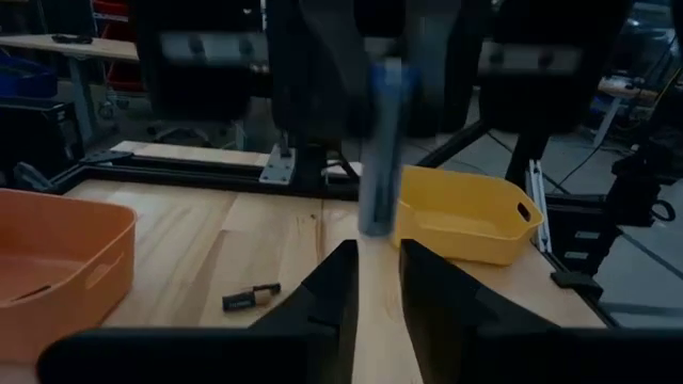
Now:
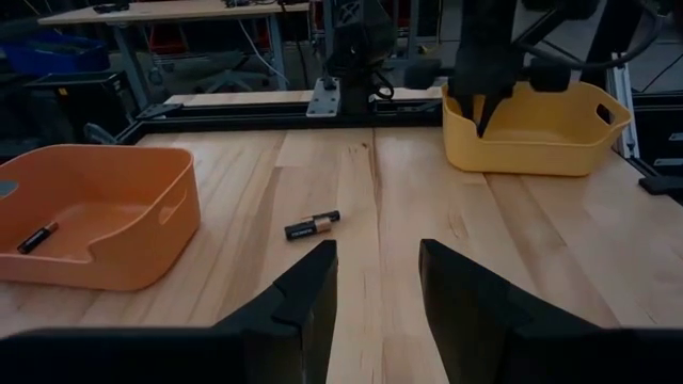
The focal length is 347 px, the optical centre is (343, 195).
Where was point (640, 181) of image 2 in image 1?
[552, 275]
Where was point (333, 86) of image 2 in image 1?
[289, 154]
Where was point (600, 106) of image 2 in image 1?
[520, 204]
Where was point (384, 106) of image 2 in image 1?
[335, 179]
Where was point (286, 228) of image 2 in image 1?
[224, 298]
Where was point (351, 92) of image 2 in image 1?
[305, 163]
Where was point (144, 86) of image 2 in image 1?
[92, 120]
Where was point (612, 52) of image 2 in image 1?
[529, 159]
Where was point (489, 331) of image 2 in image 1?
on the gripper
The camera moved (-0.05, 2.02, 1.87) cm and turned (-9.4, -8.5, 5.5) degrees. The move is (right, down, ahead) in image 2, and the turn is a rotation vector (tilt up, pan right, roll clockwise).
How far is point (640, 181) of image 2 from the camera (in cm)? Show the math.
Match in image 1: (552, 275)
Lens distortion: small
Corrected for the turn = (552, 275) rotated by (9.4, 8.5, -5.5) degrees = (629, 198)
Shift in y = 198 - 181 = 17 px
Pixels from centre = 198 - 195 = 3 px
Depth = (focal length * move down - pixels from centre * move ahead) / shift = (347 * 2.02 - 3 * 1.87) / 17 = (700.94 - 5.61) / 17 = 695.33 / 17 = 40.9 cm
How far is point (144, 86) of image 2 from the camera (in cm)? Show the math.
Match in image 1: (92, 120)
Lens distortion: small
Corrected for the turn = (92, 120) rotated by (9.4, 8.5, -5.5) degrees = (147, 89)
Shift in x = 147 - 144 = 3 px, too small to triangulate
Estimated depth: about 300.4 cm
